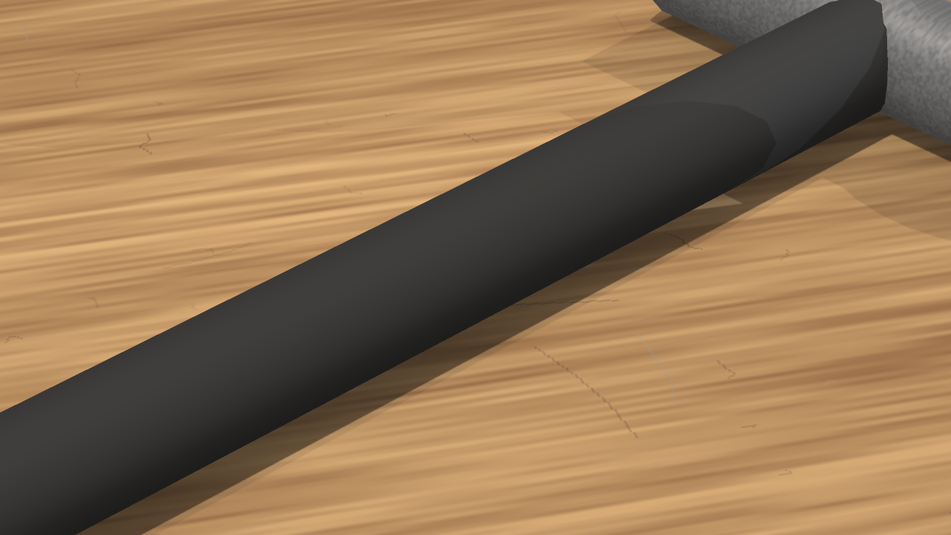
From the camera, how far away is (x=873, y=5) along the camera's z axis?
0.811 m

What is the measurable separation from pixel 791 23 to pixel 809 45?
0.012 m

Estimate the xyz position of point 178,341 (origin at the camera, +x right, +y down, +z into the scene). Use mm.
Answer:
(-53, 13, 700)

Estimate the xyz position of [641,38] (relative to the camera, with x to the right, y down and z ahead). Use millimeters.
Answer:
(36, -50, 851)

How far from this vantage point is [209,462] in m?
0.704

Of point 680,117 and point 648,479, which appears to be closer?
point 648,479

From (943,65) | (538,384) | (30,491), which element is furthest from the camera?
(943,65)

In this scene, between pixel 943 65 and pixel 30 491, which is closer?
pixel 30 491

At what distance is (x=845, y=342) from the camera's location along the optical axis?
74.9 cm

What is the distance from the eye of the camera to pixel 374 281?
28.40 inches

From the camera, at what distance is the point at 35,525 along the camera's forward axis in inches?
26.44

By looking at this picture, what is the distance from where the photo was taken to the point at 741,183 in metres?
0.792

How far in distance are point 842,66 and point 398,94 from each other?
0.096m

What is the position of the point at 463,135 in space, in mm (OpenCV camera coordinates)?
(-2, -27, 815)

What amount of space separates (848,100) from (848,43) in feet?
0.039

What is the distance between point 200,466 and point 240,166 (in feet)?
0.379

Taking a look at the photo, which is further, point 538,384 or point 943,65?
point 943,65

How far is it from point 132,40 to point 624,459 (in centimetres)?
18.7

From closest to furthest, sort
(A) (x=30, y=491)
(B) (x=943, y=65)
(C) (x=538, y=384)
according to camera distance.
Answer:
(A) (x=30, y=491) < (C) (x=538, y=384) < (B) (x=943, y=65)

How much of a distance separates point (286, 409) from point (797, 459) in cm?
9.3

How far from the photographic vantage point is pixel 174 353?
0.697 m

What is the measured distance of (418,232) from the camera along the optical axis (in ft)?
2.404

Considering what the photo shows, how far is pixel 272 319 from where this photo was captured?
70.8 centimetres
